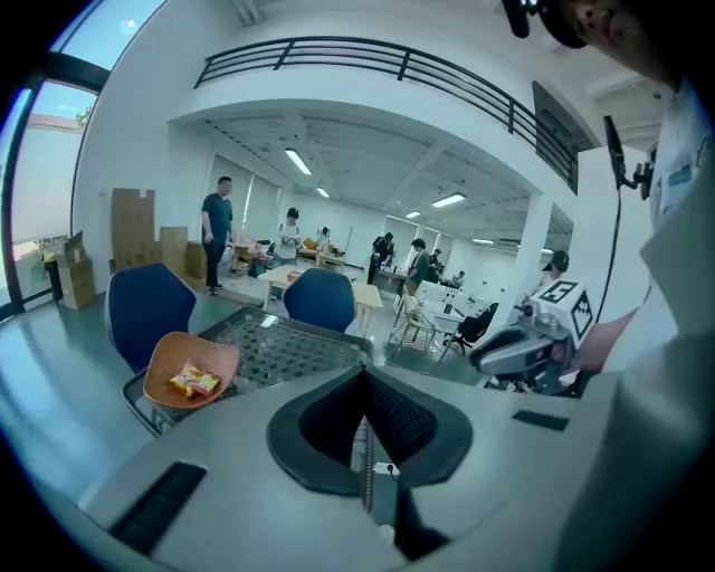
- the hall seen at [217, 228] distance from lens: 1.970 m
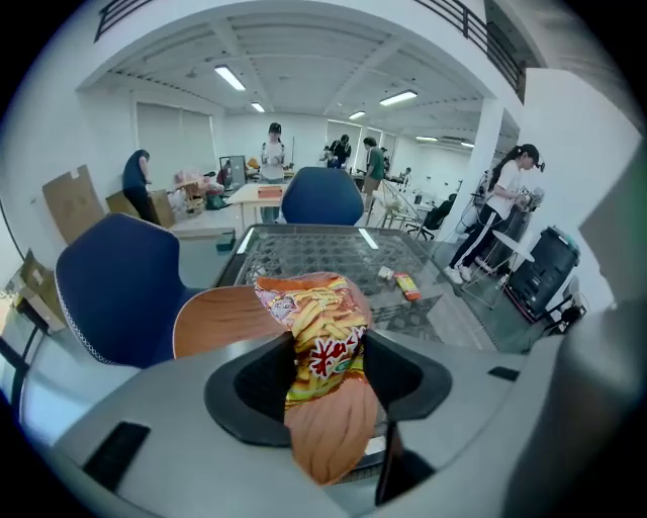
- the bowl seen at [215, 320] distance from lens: 0.176 m
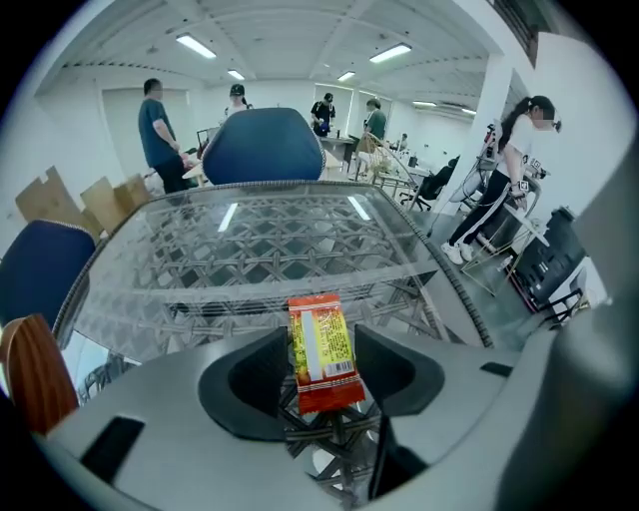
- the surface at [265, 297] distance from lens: 0.140 m
